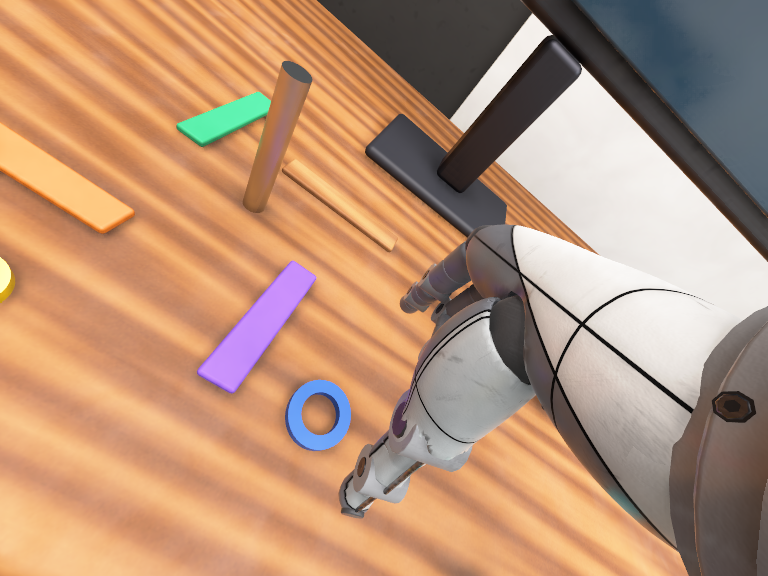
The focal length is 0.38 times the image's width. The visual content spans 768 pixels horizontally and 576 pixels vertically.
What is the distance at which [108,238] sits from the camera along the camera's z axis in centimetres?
23.3

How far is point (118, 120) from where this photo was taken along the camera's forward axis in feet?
0.933

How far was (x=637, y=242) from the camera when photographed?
1829 mm

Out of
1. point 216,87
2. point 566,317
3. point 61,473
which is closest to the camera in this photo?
point 566,317

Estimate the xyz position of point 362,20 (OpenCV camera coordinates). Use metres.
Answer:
(-0.111, -1.384, 1.605)

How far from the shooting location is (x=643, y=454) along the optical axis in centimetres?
4.8

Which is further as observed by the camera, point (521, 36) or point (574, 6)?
point (521, 36)

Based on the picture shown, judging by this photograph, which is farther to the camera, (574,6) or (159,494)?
(574,6)

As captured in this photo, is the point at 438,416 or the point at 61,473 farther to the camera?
the point at 61,473

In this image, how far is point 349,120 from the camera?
19.66 inches

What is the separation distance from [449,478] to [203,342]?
242 millimetres

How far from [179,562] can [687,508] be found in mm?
237

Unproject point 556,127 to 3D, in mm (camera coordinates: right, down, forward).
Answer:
(878, -817, 1580)

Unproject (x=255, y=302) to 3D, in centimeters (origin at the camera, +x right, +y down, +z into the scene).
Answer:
(-10.9, 1.2, 26.2)

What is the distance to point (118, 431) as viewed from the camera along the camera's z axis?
185 mm

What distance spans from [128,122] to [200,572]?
14.19 inches

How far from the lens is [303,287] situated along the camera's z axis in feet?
0.959

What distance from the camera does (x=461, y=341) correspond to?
0.283 feet

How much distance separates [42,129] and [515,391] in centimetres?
37.9

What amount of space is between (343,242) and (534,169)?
1757 mm

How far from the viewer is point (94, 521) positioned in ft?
0.538

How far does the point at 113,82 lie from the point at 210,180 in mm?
131

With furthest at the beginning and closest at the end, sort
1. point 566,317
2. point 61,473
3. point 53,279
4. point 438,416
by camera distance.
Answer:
point 53,279 > point 61,473 > point 438,416 > point 566,317
